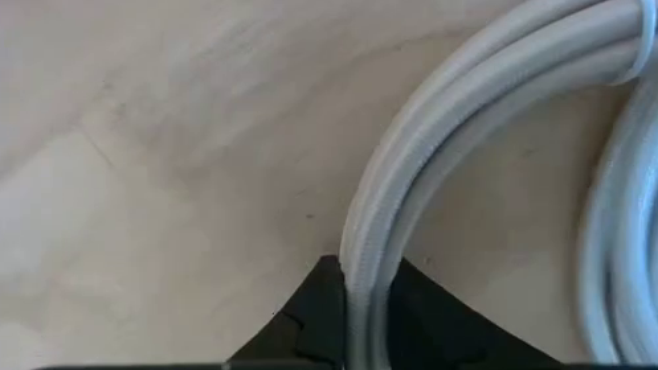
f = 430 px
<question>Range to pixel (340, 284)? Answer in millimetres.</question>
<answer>about 88 millimetres</answer>
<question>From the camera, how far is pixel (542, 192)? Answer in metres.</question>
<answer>about 0.111 metres</answer>
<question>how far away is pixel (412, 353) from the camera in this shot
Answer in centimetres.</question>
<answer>about 7.8 centimetres</answer>
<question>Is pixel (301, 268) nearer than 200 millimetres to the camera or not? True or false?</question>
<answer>true</answer>
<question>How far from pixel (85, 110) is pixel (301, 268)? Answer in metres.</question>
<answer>about 0.070 metres</answer>
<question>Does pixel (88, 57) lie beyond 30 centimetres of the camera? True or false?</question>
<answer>false</answer>
